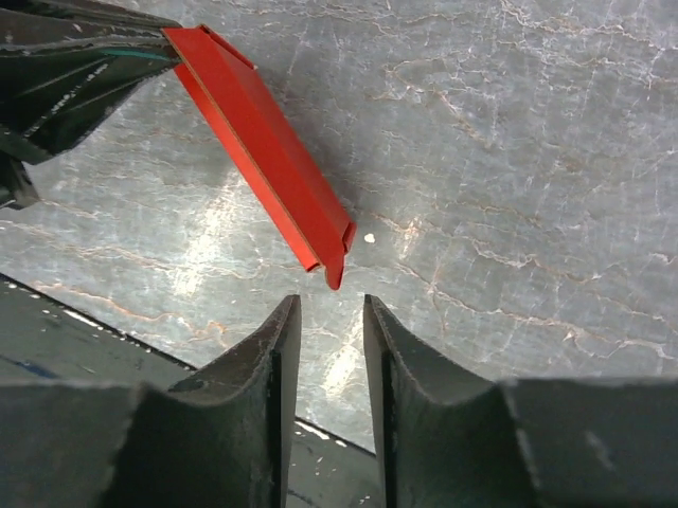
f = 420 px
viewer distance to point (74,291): 31.2 centimeters.
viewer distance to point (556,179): 27.0 centimeters.
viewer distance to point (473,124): 26.7 centimeters.
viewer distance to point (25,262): 31.0 centimeters.
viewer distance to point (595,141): 26.4 centimeters.
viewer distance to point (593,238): 27.6 centimeters.
